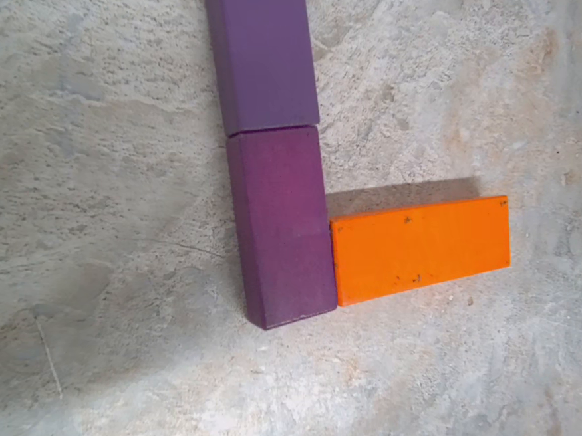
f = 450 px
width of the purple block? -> 3.0 centimeters
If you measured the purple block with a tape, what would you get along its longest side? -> 5.7 centimeters
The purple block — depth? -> 14.0 centimeters
